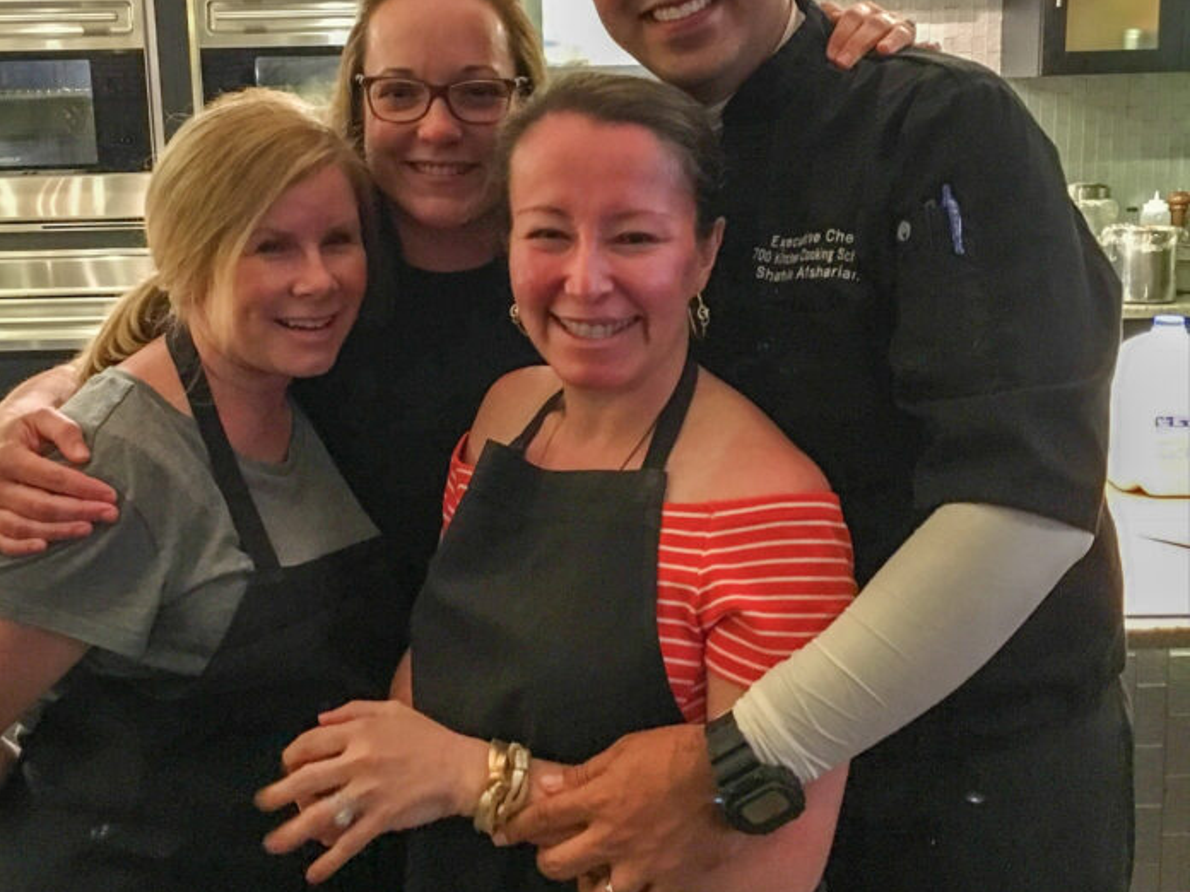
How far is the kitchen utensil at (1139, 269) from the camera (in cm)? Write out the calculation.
Edges: (1140, 224), (1140, 306)
True size ≈ 25.2 cm
Size in pixels = 306 - 224 = 82 px
Focal length ≈ 1270 px
Distance = focal length · true size / size in pixels = 1270 · 25.2 / 82 = 390.3 cm
